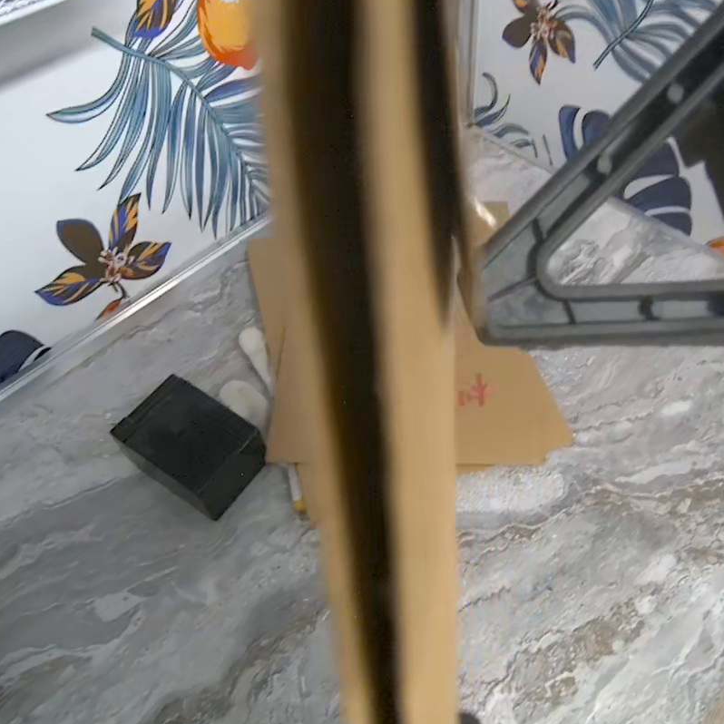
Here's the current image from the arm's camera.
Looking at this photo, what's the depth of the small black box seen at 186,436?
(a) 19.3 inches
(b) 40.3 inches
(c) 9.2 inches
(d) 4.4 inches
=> (a) 19.3 inches
